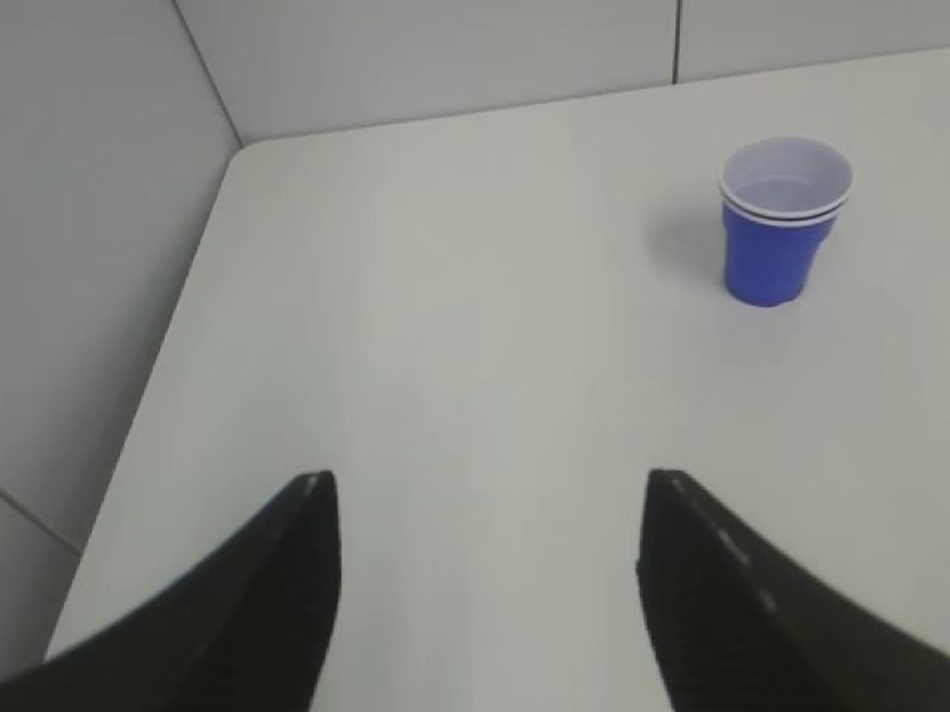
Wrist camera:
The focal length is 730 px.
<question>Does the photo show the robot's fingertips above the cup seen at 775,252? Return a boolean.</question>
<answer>False</answer>
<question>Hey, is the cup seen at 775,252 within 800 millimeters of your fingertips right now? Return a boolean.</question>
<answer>True</answer>
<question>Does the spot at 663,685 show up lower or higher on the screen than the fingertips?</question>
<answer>Lower</answer>
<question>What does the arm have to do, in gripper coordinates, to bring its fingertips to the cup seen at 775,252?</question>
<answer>Right by 172 millimeters, down by 39 millimeters, forward by 318 millimeters</answer>
